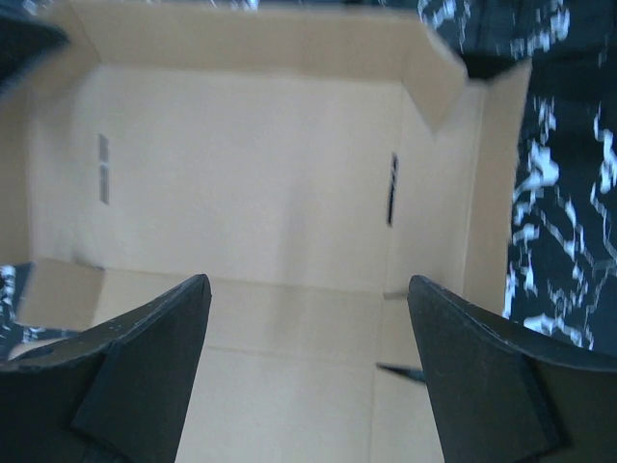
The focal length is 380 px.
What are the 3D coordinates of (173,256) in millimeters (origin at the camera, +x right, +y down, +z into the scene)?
(-132, 19, 358)

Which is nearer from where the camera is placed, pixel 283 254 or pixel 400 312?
pixel 400 312

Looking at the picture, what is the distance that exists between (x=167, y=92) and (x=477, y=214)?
29.8 cm

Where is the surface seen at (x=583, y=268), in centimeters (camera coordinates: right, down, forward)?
(22.4, 2.7, 30.8)

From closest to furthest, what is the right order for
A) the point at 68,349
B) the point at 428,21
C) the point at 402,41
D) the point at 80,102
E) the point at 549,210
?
the point at 68,349 → the point at 402,41 → the point at 549,210 → the point at 80,102 → the point at 428,21

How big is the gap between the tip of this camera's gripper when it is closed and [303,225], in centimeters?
19.8

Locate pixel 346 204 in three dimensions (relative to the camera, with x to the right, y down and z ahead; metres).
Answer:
(0.030, -0.027, 0.337)

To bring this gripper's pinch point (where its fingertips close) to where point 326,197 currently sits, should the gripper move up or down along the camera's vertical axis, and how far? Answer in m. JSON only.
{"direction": "up", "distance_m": 0.054}

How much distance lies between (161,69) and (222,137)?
0.084 metres

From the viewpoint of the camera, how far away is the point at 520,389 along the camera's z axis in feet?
0.228

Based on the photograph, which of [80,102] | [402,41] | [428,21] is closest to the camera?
[402,41]

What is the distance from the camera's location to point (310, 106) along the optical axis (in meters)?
0.340

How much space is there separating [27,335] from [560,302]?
1.652ft

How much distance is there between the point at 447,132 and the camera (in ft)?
1.075

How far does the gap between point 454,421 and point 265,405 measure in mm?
257

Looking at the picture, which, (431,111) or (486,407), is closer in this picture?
(486,407)

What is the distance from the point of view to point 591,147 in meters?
0.330

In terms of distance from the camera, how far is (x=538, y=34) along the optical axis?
1.194ft

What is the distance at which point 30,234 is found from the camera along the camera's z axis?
13.50 inches

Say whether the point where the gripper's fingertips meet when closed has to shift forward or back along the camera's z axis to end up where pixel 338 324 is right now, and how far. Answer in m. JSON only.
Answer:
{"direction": "forward", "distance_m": 0.181}

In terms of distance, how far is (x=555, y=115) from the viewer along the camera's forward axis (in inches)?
13.45

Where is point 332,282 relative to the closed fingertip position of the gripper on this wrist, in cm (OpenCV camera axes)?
(1.9, 2.2, 18.9)

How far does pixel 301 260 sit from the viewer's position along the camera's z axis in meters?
0.345

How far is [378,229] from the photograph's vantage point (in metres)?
0.333

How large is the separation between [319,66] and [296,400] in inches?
11.44

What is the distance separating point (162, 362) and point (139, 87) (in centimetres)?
32.4

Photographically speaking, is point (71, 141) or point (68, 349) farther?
point (71, 141)
